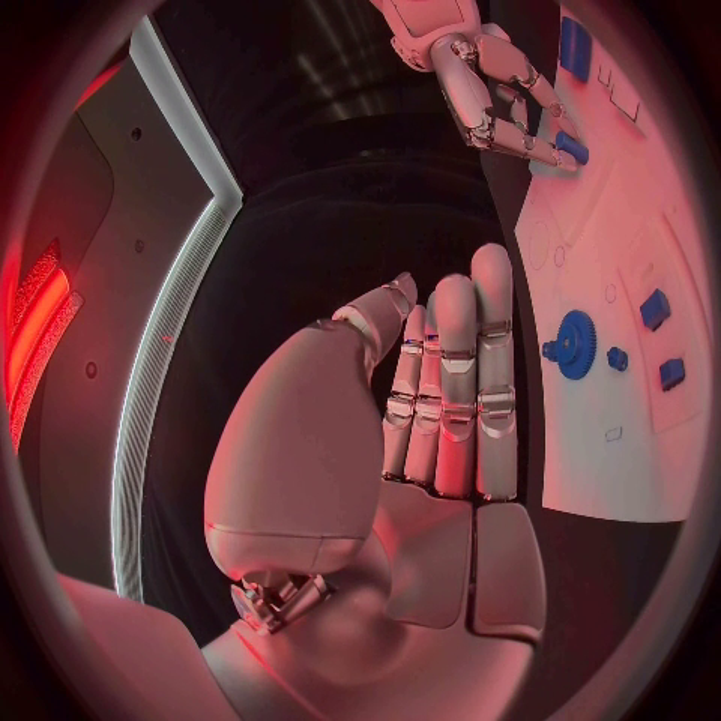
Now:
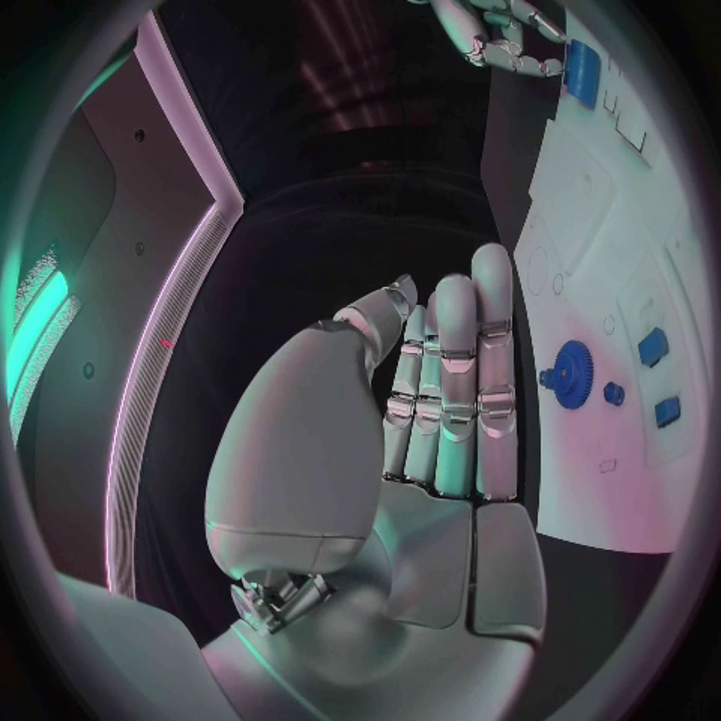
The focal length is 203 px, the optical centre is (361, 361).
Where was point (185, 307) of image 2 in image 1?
[186, 302]
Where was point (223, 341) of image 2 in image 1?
[224, 334]
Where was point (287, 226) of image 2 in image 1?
[287, 216]
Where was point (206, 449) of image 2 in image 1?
[210, 442]
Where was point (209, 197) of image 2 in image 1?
[208, 192]
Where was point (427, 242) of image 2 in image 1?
[427, 227]
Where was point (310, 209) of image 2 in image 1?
[309, 199]
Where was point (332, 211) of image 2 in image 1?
[331, 200]
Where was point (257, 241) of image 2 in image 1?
[257, 233]
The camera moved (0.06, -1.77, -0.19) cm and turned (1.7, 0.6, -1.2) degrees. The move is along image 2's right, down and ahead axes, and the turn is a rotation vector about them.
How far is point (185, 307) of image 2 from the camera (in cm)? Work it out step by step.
In image 1: (186, 302)
Lens distortion: too large to triangulate
Depth by eye ≈ 96.7 cm
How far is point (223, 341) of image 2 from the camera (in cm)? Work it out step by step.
In image 1: (224, 334)
Lens distortion: too large to triangulate
Depth by eye ≈ 81.4 cm
